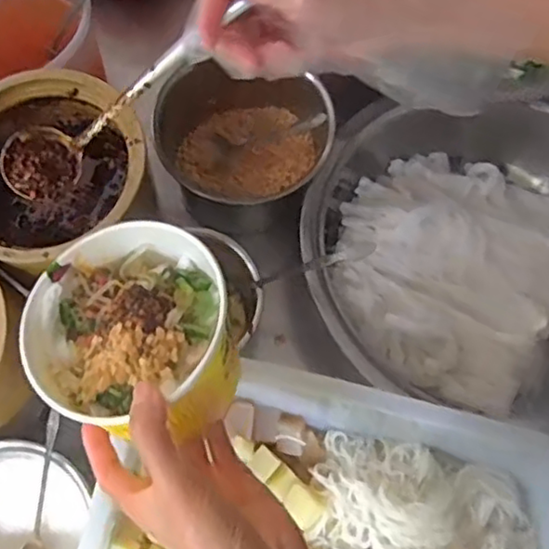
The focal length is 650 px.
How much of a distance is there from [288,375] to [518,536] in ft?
0.684

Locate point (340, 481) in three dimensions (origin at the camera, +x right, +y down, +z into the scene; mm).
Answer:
(48, 158, 535)

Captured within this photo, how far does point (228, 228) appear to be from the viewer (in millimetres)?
643

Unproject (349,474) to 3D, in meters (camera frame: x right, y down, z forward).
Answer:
(0.056, 0.154, 0.541)

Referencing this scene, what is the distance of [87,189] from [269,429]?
25.4 centimetres

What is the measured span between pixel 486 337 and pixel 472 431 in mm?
104

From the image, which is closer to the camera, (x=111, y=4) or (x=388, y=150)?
(x=388, y=150)

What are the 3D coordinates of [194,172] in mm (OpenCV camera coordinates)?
(-82, -105, 653)

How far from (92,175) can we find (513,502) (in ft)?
1.396

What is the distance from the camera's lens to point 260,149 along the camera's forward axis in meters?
0.660

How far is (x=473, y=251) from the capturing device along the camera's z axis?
1.918 feet

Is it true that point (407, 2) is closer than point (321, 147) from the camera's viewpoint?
Yes

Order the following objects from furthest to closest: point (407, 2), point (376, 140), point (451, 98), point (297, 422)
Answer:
1. point (376, 140)
2. point (297, 422)
3. point (451, 98)
4. point (407, 2)

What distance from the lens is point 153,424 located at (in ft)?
1.101

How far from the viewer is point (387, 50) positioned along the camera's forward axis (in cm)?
37.0

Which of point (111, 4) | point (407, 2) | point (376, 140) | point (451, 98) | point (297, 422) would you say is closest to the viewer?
point (407, 2)

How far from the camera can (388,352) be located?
0.566 m

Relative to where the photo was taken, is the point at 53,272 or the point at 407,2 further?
the point at 53,272

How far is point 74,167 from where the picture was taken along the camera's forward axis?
0.420m

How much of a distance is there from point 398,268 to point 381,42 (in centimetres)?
26.2

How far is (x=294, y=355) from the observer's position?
0.680 metres

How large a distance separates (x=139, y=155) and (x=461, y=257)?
0.291m

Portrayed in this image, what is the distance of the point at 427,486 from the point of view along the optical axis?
0.531 meters
